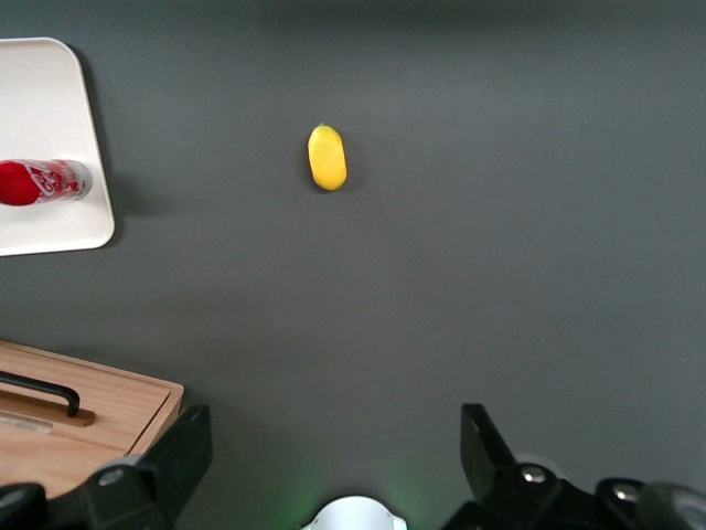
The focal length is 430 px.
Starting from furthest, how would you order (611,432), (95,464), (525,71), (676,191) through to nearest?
(611,432) > (676,191) > (525,71) > (95,464)

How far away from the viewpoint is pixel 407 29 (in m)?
0.56

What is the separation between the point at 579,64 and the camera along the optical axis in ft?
1.93

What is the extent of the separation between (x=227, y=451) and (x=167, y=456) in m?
0.64

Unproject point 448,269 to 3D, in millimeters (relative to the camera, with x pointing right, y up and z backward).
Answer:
(136, -6, -643)

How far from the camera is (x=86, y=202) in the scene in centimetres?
57.4

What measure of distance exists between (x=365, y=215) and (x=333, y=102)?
0.16 m

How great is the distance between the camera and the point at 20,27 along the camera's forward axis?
1.713 ft

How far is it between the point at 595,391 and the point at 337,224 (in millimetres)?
521

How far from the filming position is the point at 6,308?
59.7 cm

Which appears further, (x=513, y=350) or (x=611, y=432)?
(x=611, y=432)

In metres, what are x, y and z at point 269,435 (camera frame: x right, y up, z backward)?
(-0.142, -0.273, -0.680)

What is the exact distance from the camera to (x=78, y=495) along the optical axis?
0.310 feet

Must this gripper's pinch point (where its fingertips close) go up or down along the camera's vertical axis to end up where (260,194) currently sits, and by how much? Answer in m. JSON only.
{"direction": "up", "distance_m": 0.152}

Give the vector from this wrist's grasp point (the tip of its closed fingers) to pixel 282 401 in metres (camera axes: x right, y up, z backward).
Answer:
(-0.108, -0.160, -0.513)

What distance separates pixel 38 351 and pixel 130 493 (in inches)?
26.09

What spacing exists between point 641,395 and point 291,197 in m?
0.68

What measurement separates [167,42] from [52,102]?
0.548 ft

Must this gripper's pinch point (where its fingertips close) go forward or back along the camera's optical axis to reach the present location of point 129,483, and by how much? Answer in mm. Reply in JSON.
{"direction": "back", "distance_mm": 56}

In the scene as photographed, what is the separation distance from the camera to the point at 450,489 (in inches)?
28.83

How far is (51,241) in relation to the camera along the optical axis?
1.907ft

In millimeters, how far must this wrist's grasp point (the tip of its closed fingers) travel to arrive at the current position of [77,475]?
453

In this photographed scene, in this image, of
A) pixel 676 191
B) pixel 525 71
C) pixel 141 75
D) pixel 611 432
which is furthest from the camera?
pixel 611 432

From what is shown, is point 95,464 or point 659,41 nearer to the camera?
point 95,464

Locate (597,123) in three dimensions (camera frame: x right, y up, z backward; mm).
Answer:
(346, 206, -609)

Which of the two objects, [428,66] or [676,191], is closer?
[428,66]

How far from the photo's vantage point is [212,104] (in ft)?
1.84
